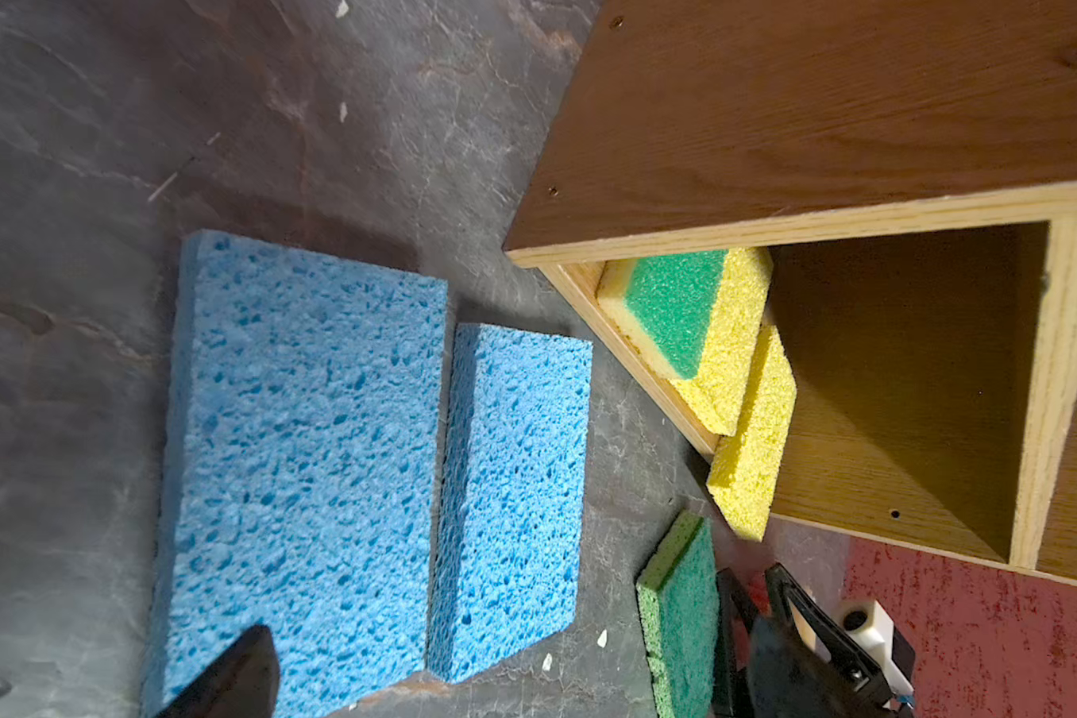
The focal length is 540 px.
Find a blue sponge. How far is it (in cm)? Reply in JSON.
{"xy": [310, 339], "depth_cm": 14.4}
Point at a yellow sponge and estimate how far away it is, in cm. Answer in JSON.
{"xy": [744, 469], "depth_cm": 33.6}
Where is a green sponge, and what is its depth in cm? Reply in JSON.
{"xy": [675, 594], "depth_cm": 31.5}
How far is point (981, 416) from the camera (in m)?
0.35
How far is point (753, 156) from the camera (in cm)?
16.5
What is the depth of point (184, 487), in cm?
12.3
